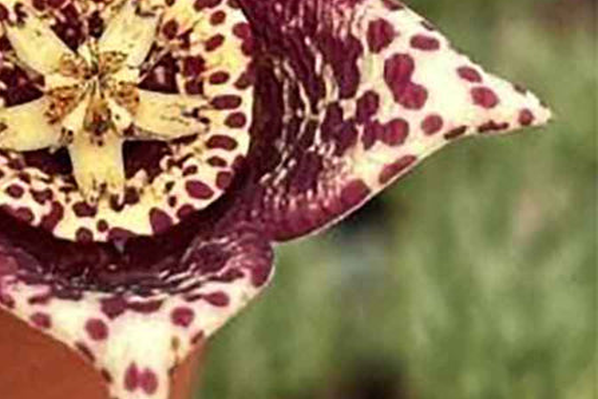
How far back from the lens is the maroon spotted petal at 359,105?
Answer: 0.298 meters
